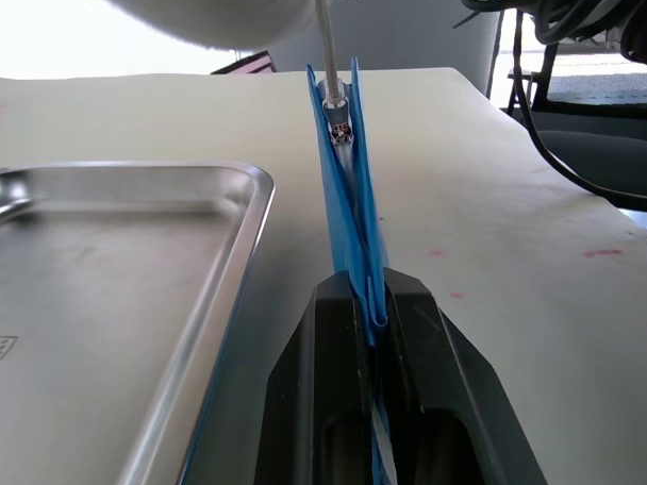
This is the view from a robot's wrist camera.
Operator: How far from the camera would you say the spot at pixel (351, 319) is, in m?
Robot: 0.07
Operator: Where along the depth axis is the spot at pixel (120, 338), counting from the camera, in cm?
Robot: 19
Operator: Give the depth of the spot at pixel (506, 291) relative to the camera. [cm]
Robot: 21
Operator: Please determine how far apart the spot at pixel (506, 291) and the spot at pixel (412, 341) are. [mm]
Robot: 161
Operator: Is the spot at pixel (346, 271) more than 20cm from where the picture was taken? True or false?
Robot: False.
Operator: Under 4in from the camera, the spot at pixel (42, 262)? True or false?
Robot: False.
